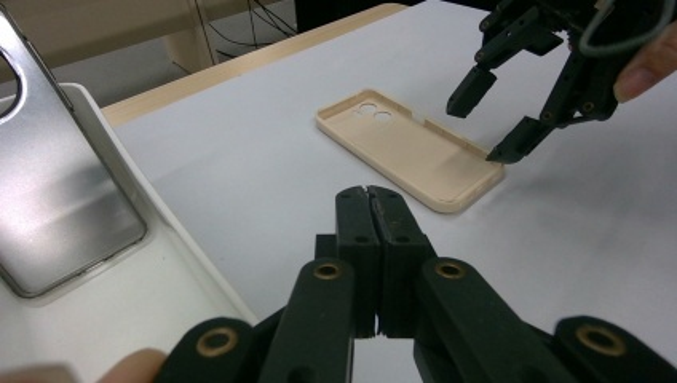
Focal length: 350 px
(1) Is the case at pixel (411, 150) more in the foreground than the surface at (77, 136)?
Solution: nope
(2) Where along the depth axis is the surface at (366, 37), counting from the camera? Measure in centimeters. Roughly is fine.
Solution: 50 centimeters
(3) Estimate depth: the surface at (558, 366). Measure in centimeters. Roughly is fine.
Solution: 5 centimeters
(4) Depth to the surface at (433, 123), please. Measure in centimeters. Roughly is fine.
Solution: 33 centimeters
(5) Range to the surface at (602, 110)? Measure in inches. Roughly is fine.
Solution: 8 inches
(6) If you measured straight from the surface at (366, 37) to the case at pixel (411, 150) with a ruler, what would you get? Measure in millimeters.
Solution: 267 millimeters
